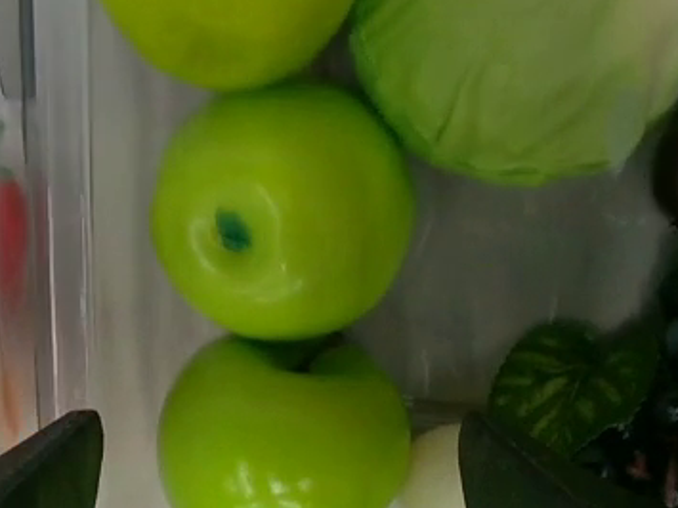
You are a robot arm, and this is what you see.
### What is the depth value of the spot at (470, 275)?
10.5 inches from the camera.

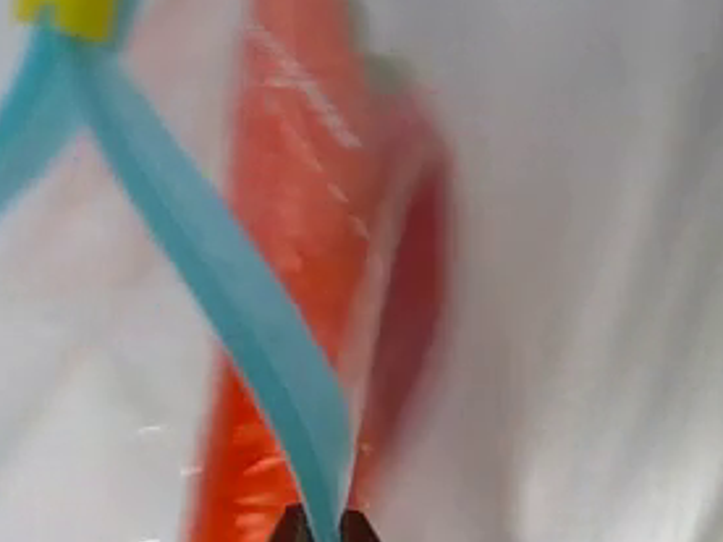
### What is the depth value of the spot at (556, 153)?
9.7 inches from the camera.

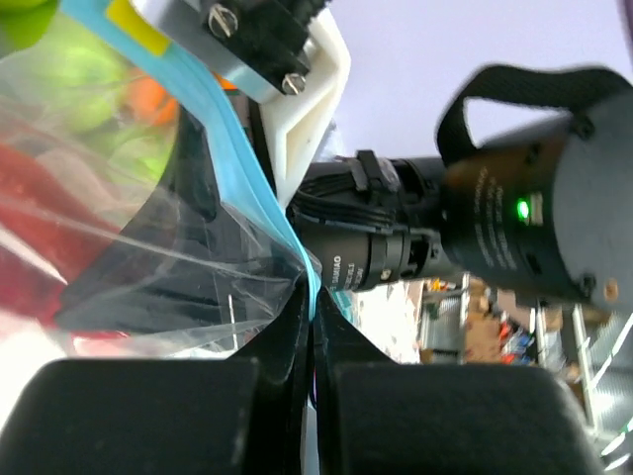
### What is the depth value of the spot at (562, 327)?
141.6 inches from the camera.

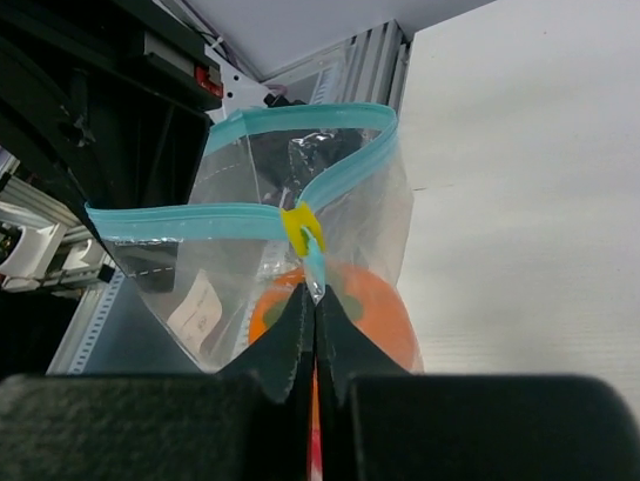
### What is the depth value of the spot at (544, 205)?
16.2 inches from the camera.

